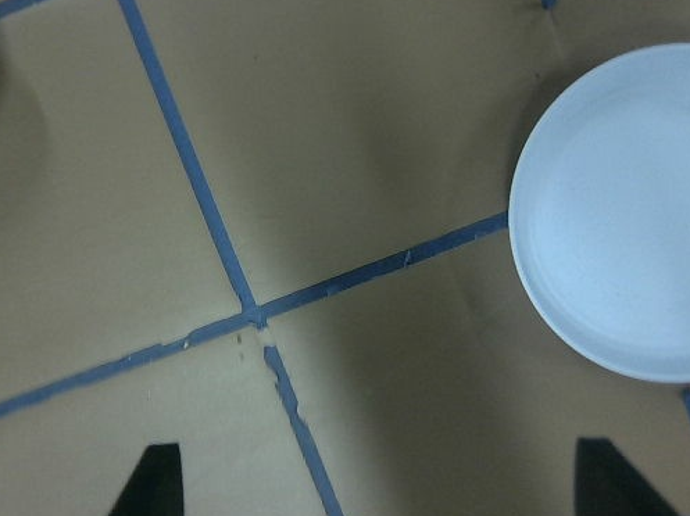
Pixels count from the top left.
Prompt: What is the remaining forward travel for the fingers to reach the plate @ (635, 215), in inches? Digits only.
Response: 9.7

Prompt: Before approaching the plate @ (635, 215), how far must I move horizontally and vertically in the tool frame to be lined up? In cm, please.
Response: right by 17.9, then up by 3.6

